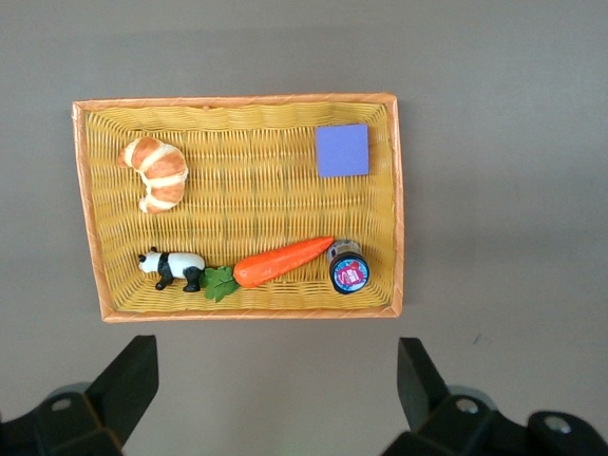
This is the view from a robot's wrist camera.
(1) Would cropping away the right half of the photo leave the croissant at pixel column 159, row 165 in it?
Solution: yes
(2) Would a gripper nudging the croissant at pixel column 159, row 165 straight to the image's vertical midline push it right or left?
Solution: right
